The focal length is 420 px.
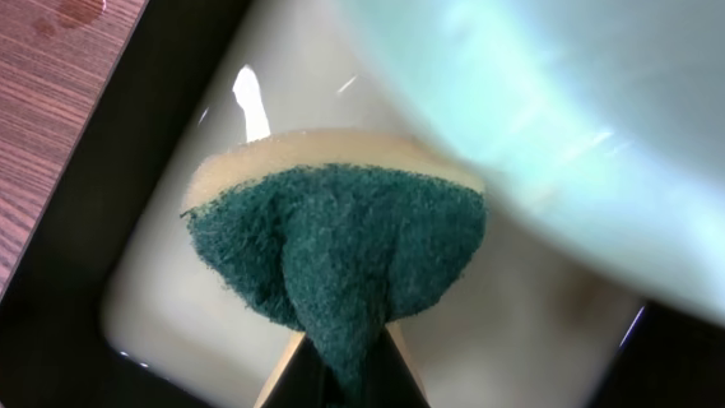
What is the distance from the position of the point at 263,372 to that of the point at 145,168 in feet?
0.274

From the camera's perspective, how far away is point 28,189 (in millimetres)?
154

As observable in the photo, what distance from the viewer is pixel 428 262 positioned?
79 millimetres

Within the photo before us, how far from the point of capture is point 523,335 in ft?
0.483

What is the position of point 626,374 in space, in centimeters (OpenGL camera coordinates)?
(8.7, -5.6, -13.9)

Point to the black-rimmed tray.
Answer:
[93,212]

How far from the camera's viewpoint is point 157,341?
15.0cm

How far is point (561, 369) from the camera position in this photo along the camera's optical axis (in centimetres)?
14.7

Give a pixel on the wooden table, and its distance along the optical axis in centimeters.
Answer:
[5,135], 15.3 centimeters

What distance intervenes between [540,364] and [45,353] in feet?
0.536

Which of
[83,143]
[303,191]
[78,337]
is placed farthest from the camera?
[78,337]

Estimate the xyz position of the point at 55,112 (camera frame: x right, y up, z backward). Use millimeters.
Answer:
(-117, 35, -152)

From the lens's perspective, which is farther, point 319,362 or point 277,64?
point 277,64

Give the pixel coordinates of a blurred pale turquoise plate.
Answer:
(579, 110)

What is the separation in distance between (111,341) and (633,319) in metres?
0.187

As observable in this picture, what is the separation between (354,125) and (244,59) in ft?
0.151

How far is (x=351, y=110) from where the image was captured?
5.73 inches

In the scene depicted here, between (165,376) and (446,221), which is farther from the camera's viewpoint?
(165,376)

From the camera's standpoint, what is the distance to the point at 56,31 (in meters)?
0.150

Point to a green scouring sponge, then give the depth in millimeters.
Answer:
(338, 250), 73 millimeters

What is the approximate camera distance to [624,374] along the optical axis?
0.457 feet
